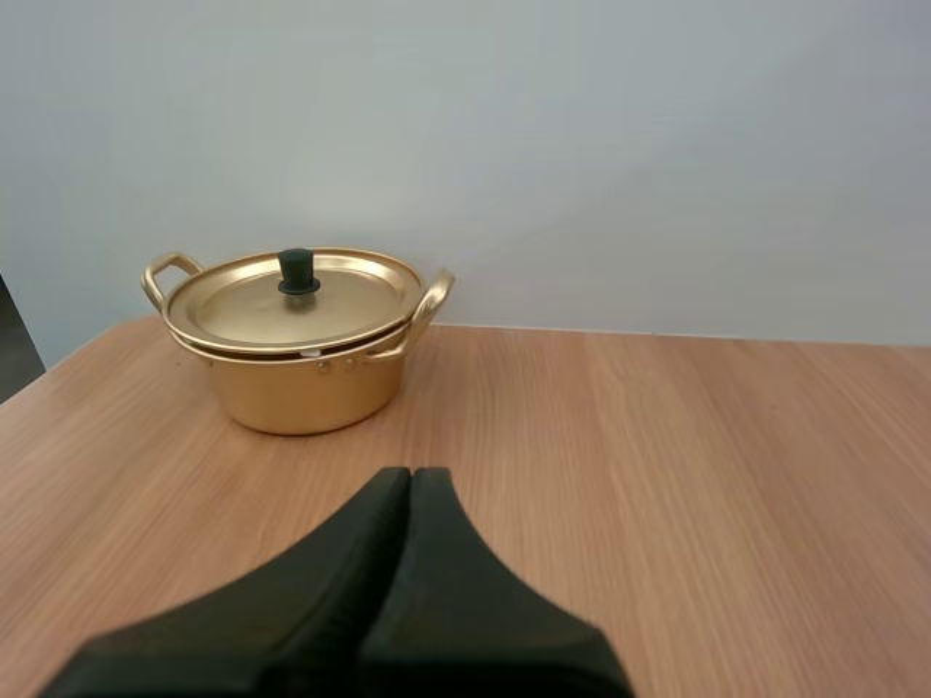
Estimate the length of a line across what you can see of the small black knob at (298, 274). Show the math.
Actual size ≈ 3.0 cm
Edges: (298, 249), (298, 295)
Apparent size = 295 − 249 = 46 px
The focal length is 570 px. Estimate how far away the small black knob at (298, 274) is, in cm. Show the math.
Distance from the camera = focal length × actual size ÷ apparent size = 570 × 3.0 ÷ 46 = 37.2 cm
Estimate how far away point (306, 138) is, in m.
0.43
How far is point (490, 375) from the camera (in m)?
0.43
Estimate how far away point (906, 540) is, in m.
0.29
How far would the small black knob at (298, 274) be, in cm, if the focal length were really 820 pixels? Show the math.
Distance from the camera = focal length × actual size ÷ apparent size = 820 × 3.0 ÷ 46 = 53.5 cm
